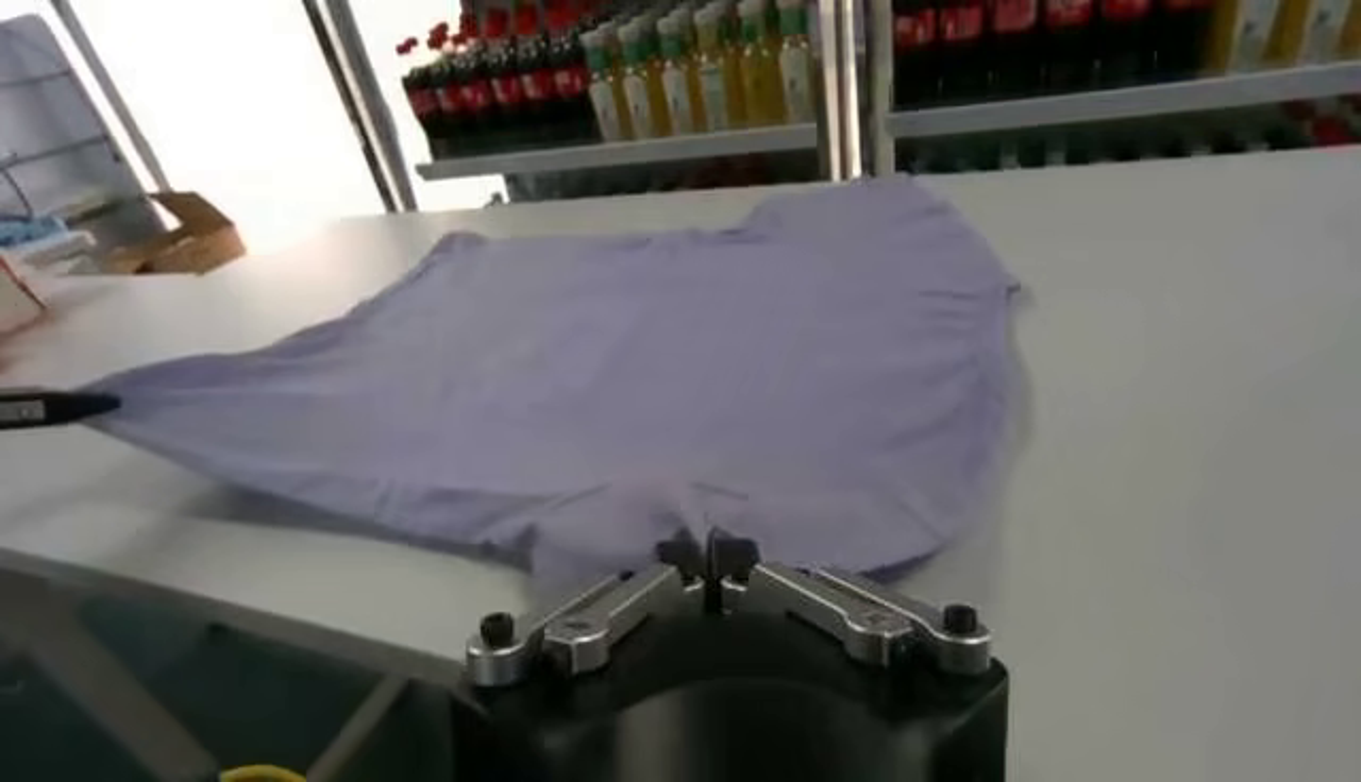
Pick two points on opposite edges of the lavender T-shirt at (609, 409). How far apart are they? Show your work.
True size: about 51.6 cm
Opposite edges: (182, 465), (1014, 356)
Size in pixels = sqrt((1014 - 182)^2 + (465 - 356)^2) = 839 px
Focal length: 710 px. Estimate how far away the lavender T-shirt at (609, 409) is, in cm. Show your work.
Distance from the camera = focal length * true size / size in pixels = 710 * 51.6 / 839 = 43.7 cm
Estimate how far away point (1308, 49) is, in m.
0.92
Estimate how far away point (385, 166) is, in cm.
148.5
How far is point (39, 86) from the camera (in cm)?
261.9
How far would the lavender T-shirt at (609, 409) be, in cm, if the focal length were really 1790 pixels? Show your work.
Distance from the camera = focal length * true size / size in pixels = 1790 * 51.6 / 839 = 110.1 cm
